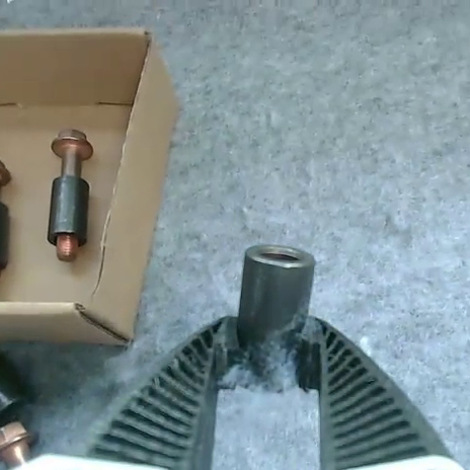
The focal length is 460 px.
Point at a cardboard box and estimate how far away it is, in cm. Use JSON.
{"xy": [30, 85], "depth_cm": 27.0}
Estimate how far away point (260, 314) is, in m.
0.110
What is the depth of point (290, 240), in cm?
23.6
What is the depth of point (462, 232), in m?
0.233
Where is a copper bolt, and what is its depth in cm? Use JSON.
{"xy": [10, 443], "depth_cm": 18.9}
